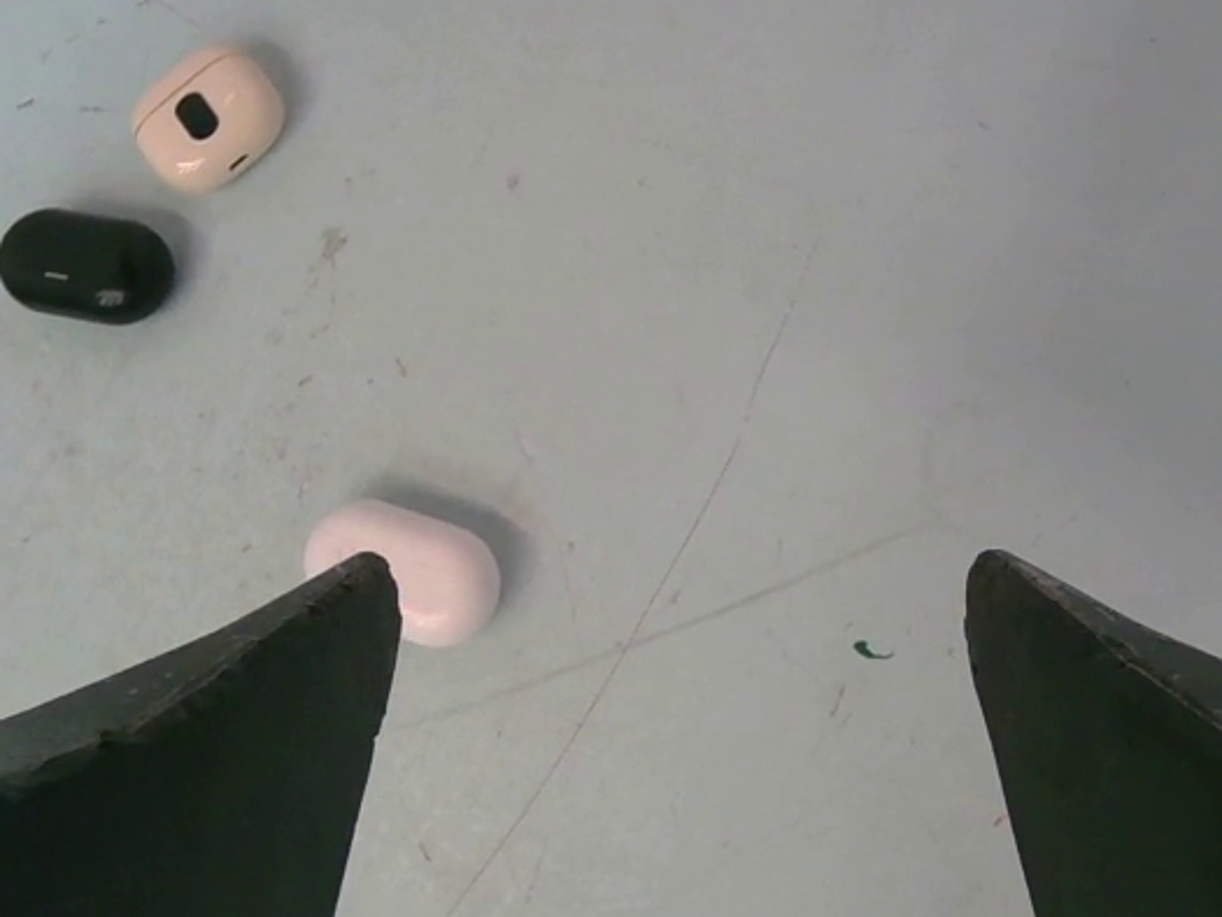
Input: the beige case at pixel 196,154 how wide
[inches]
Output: 2.1 in
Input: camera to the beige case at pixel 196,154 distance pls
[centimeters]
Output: 35.8 cm
